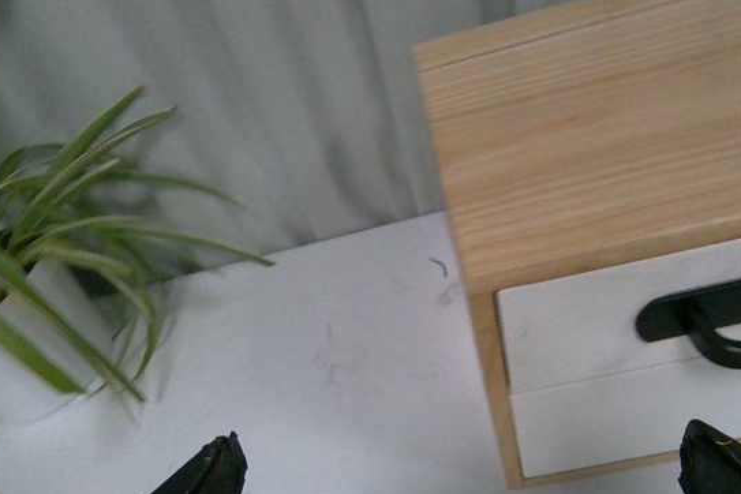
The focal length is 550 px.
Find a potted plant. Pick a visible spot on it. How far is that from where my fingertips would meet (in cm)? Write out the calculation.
Where the fingertips would meet: at (443, 427), depth ≈ 10.2 cm
Potted plant: at (27, 221), depth ≈ 48.7 cm
Ahead = object depth − fingertip depth = 48.7 − 10.2 = 38.5 cm
Right of the fingertips ≈ -34.1 cm
Down from the fingertips ≈ -10.3 cm
Total distance = √(ahead² + right² + down²) = √(38.5² + (-34.1)² + (-10.3)²) = 52.5 cm
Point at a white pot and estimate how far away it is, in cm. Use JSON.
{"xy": [23, 399], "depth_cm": 51.0}
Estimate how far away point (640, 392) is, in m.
0.290
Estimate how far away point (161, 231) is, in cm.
56.0
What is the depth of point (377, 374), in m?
0.480
